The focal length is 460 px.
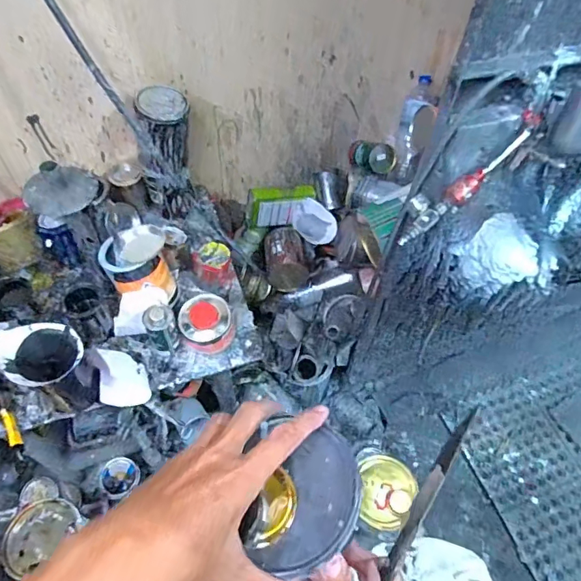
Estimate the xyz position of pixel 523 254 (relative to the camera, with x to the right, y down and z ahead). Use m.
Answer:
(0.322, -0.050, 0.642)

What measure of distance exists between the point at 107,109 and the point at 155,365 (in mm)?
519

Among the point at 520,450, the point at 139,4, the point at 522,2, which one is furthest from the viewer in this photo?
the point at 520,450

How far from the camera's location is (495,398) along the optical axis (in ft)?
4.688

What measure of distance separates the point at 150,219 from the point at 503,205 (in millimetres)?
742

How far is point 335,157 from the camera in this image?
124.3 centimetres

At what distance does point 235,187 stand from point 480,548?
1.133 metres

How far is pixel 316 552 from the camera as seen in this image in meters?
0.332

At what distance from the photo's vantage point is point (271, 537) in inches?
13.59

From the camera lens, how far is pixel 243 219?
1.269 m

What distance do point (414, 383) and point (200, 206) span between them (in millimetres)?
817

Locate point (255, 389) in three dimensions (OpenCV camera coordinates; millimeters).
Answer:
(-97, 274, 1289)

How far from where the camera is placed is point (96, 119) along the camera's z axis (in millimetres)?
945

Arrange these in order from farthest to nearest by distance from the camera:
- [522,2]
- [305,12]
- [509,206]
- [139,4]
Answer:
[305,12] > [139,4] > [509,206] > [522,2]

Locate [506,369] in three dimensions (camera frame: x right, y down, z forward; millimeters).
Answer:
(667, 244, 1435)

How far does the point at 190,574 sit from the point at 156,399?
61.1 centimetres

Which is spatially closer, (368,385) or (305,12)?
(305,12)

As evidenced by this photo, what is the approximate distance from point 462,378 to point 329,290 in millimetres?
550

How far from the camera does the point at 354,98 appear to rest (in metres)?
1.136

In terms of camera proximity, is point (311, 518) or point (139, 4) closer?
point (311, 518)

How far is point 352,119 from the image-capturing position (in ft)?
3.870

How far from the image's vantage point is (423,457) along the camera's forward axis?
4.372ft

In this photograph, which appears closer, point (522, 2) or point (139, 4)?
point (522, 2)
